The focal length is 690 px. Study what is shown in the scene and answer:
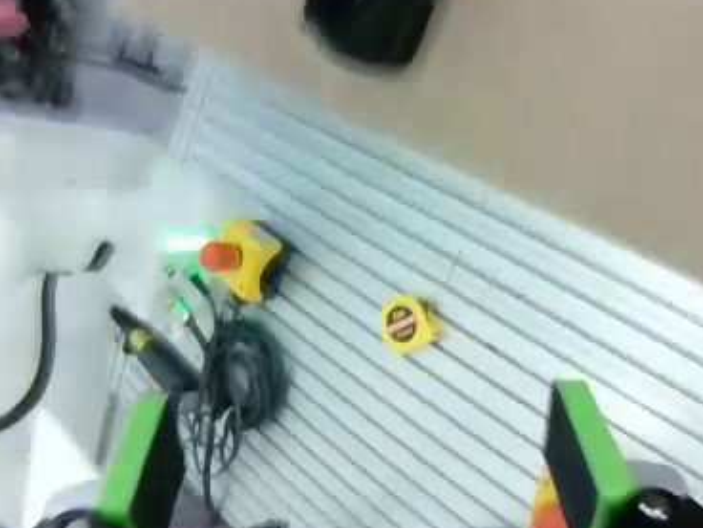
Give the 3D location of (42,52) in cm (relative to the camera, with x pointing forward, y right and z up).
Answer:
(304.7, -150.7, 100.4)

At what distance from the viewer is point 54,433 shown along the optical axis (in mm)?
1061

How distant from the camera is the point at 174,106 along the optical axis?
2.311 m

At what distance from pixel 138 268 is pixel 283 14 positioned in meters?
0.393

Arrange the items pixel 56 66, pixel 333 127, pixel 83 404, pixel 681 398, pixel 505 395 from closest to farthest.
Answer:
pixel 681 398
pixel 505 395
pixel 333 127
pixel 83 404
pixel 56 66

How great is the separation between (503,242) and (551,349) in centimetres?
11.5

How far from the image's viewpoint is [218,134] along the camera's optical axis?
0.938 metres

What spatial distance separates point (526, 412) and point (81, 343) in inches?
28.42

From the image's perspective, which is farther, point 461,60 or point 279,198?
point 279,198

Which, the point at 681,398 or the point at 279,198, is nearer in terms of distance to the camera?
the point at 681,398

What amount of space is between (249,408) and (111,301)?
13.12 inches

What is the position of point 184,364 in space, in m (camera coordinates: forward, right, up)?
(0.968, -0.237, -0.145)

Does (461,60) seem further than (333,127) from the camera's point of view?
No

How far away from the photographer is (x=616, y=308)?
1.963ft

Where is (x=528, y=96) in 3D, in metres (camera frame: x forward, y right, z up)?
(0.504, 0.134, 0.125)

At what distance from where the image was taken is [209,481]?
92.0cm

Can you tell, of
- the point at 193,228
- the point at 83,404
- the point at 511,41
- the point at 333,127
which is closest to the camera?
the point at 511,41

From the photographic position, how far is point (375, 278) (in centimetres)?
77.5

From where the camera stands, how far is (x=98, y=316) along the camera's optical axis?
1.062 meters

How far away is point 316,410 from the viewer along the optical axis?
837mm

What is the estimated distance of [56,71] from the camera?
9.663 ft

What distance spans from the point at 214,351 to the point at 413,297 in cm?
30.4

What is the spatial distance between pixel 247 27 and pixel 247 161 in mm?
237
